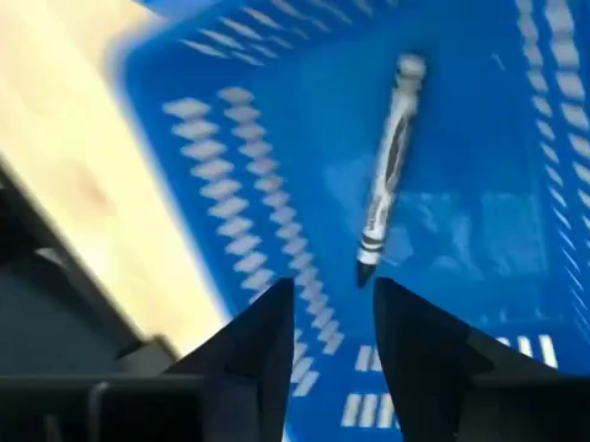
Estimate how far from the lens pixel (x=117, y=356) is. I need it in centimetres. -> 27.0
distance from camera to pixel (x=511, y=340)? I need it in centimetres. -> 14.7
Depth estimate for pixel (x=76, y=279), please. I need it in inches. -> 10.2
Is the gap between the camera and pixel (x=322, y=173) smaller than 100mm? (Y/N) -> N
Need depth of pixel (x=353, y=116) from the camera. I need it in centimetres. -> 14.6
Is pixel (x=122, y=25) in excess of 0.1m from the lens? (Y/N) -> Y
